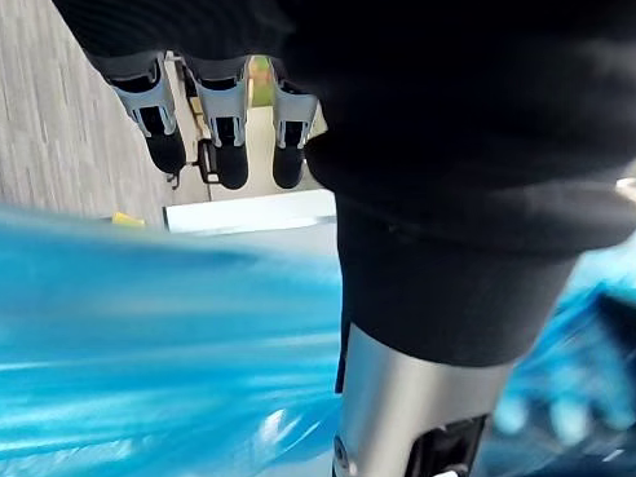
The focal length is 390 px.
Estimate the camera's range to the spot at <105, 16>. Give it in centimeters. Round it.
8cm.
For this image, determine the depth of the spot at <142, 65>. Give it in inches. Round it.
4in.
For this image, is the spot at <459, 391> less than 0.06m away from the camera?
Nope.
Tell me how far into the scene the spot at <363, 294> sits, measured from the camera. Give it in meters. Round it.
0.08m.
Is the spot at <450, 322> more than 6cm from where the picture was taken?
Yep.
